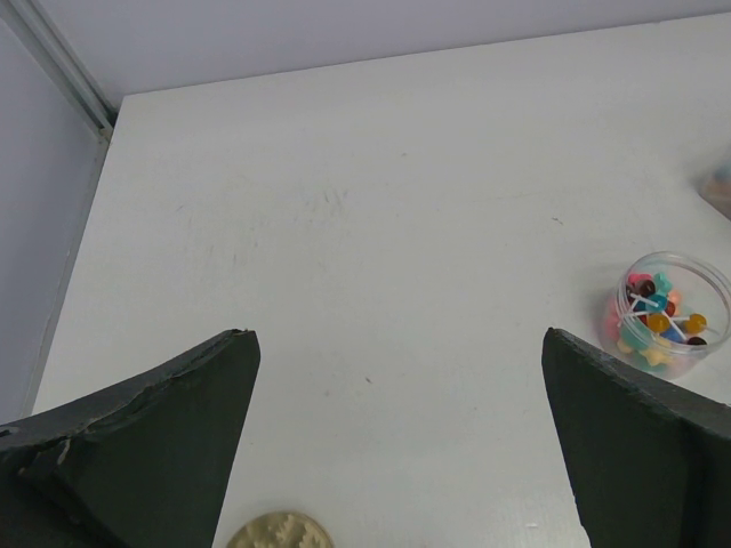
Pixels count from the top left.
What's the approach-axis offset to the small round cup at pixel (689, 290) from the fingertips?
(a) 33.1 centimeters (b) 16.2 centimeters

(b) 16.2 centimeters

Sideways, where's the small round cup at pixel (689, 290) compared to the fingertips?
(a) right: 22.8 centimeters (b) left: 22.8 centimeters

(a) right: 22.8 centimeters

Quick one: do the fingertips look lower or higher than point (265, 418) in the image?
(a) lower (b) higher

(b) higher

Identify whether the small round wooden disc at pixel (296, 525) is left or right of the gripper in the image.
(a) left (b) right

(a) left

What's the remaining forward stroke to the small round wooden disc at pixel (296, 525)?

0.8 centimeters.

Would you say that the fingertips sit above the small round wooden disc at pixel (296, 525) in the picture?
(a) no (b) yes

(b) yes

